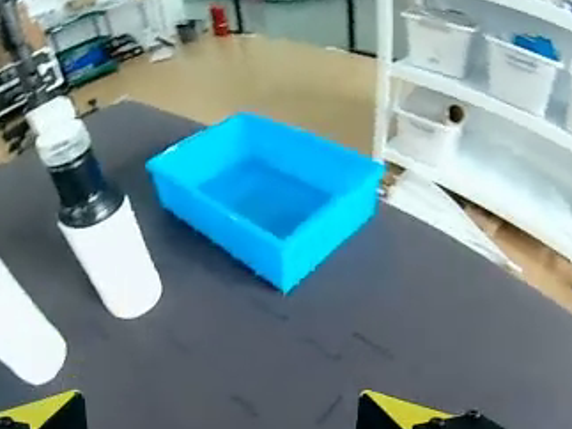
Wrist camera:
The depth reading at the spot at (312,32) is 3.6 m.
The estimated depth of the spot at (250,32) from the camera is 4.1 m.
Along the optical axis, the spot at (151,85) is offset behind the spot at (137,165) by 2.4 m.
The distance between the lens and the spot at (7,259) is 0.4 m.
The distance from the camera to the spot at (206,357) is 0.3 m.
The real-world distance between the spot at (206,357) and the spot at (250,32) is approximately 4.5 m.
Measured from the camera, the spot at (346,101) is 2.5 m away.
